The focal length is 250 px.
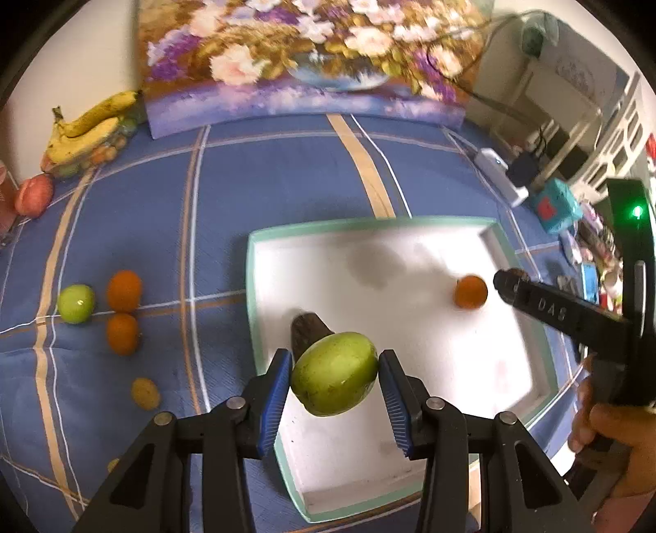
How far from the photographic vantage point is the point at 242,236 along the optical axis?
0.226 meters

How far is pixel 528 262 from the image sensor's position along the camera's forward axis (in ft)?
0.930

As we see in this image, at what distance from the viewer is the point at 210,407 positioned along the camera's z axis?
163 mm

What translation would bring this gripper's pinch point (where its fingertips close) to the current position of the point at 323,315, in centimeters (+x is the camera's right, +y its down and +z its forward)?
(-0.6, -1.2, 7.6)

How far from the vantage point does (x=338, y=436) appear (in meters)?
0.169

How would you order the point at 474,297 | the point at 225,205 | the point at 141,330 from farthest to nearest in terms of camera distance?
the point at 225,205 > the point at 474,297 > the point at 141,330

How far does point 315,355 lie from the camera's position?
0.104 metres

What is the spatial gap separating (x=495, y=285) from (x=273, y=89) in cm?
38.5

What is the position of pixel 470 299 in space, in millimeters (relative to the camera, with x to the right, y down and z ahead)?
(131, 11, 211)

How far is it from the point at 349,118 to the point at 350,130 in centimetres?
4.6

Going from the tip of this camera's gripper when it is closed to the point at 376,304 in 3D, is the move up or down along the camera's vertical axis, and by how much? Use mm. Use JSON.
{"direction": "up", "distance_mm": 20}

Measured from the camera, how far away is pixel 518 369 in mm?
213

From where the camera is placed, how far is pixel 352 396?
101 millimetres

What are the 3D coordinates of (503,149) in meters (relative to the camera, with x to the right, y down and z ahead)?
(0.423, -0.341, 0.442)

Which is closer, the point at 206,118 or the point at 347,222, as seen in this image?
the point at 347,222

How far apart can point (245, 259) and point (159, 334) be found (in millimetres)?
104

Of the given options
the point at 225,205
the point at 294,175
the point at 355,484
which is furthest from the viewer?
the point at 294,175

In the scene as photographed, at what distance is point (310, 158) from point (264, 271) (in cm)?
16.3

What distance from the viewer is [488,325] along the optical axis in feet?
0.748

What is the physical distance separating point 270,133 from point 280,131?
14 mm

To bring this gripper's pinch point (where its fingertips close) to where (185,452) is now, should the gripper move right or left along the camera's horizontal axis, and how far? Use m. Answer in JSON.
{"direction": "left", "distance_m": 0.047}

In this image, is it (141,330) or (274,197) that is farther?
(274,197)

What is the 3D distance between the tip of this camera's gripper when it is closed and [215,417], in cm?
7.5

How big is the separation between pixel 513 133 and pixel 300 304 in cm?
70.8

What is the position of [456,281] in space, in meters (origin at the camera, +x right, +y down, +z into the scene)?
(0.132, -0.007, 0.243)

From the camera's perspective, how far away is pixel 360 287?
22.2cm
